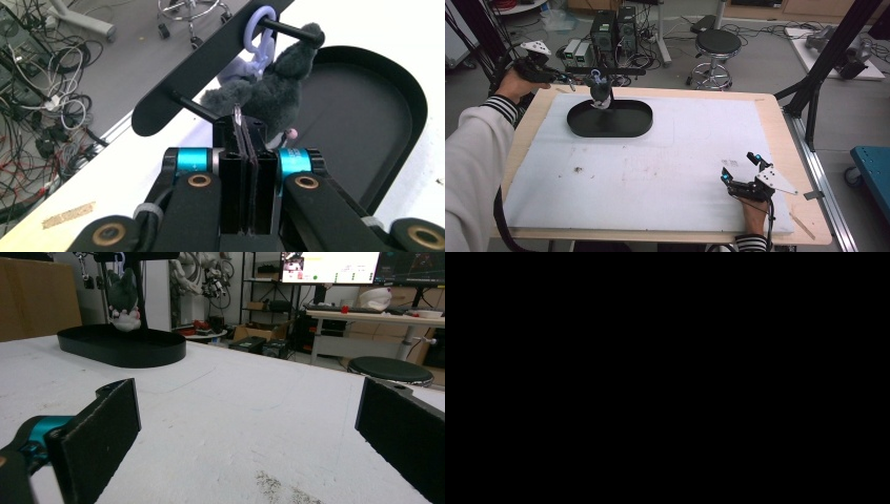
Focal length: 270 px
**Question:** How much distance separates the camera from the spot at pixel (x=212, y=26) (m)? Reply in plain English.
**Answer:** Maybe 1.333 meters.

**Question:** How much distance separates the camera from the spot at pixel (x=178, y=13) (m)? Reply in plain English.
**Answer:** Maybe 1.401 meters.

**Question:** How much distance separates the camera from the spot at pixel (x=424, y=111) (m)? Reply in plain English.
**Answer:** Maybe 0.284 meters.

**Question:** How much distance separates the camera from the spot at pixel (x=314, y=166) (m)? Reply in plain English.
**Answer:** Maybe 0.084 meters.

